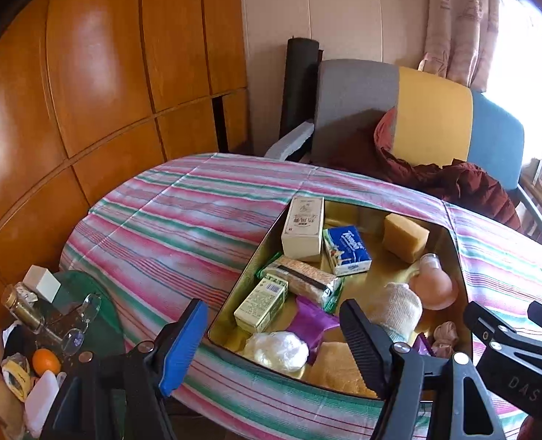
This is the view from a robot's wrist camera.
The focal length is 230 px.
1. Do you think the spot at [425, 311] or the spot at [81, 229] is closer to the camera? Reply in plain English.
Between the spot at [425, 311] and the spot at [81, 229], the one closer to the camera is the spot at [425, 311].
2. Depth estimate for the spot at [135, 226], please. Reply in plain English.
The range from the camera to the spot at [135, 226] is 0.425 meters.
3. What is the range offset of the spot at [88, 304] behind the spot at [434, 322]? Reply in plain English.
The distance from the camera to the spot at [88, 304] exceeds that to the spot at [434, 322] by 0.050 meters.
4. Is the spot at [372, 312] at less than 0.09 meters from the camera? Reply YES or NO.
NO.
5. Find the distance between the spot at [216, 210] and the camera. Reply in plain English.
The spot at [216, 210] appears at a camera distance of 0.445 meters.
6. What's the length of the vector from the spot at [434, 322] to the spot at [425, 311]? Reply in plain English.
Between the spot at [434, 322] and the spot at [425, 311], the distance is 0.022 meters.
